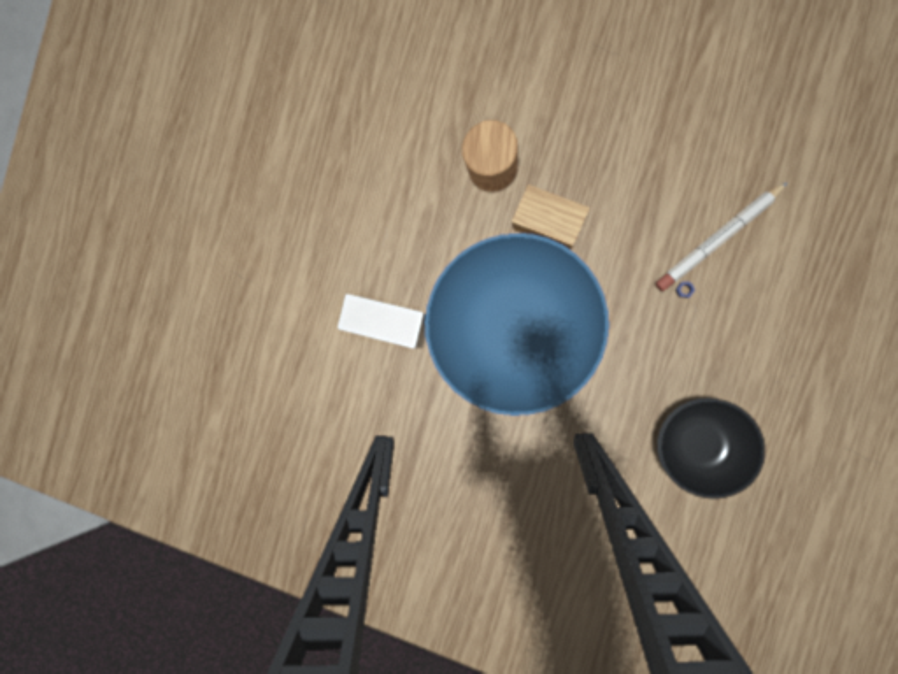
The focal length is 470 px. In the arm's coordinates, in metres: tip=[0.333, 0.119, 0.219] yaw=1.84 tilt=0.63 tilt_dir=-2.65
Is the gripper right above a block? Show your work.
Block: at (383, 322)
Spot straight below the gripper: (512, 379)
Error right in the image ≈ -0.111 m
Error up in the image ≈ 0.052 m
Image right, in the arm's axes = (cos(yaw), sin(yaw)) = (cos(1.84), sin(1.84)) = (-0.266, 0.964)
Image up, in the arm's axes = (-sin(yaw), cos(yaw)) = (-0.964, -0.266)
Move = error right × image right + error up × image up = -0.111 × (-0.266, 0.964) + 0.052 × (-0.964, -0.266) = (-0.021, -0.121) m
Target = tip + move = (0.333, 0.119) + (-0.021, -0.121) = (0.312, -0.002) m
Length of the move = √((-0.021)² + (-0.121)²) = 0.123 m
Lined up (within 0.02 m)? 0.123 ≥ 0.02, so no
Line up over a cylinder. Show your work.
Cylinder: at (491, 155)
Spot straight below the gripper: (512, 379)
Error right in the image ≈ -0.012 m
Error up in the image ≈ 0.188 m
Image right, in the arm's axes = (cos(yaw), sin(yaw)) = (cos(1.84), sin(1.84)) = (-0.266, 0.964)
Image up, in the arm's axes = (-sin(yaw), cos(yaw)) = (-0.964, -0.266)
Move = error right × image right + error up × image up = -0.012 × (-0.266, 0.964) + 0.188 × (-0.964, -0.266) = (-0.178, -0.062) m
Target = tip + move = (0.333, 0.119) + (-0.178, -0.062) = (0.155, 0.057) m
Length of the move = √((-0.178)² + (-0.062)²) = 0.188 m
Already lined up (within 0.02 m)? 0.188 ≥ 0.02, so no
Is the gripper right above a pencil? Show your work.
Pencil: at (718, 239)
Spot straight below the gripper: (512, 379)
Error right in the image ≈ 0.173 m
Error up in the image ≈ 0.116 m
Image right, in the arm's axes = (cos(yaw), sin(yaw)) = (cos(1.84), sin(1.84)) = (-0.266, 0.964)
Image up, in the arm's axes = (-sin(yaw), cos(yaw)) = (-0.964, -0.266)
Move = error right × image right + error up × image up = 0.173 × (-0.266, 0.964) + 0.116 × (-0.964, -0.266) = (-0.158, 0.136) m
Target = tip + move = (0.333, 0.119) + (-0.158, 0.136) = (0.175, 0.255) m
Length of the move = √((-0.158)² + 0.136²) = 0.208 m
Lined up (within 0.02 m)? 0.208 ≥ 0.02, so no
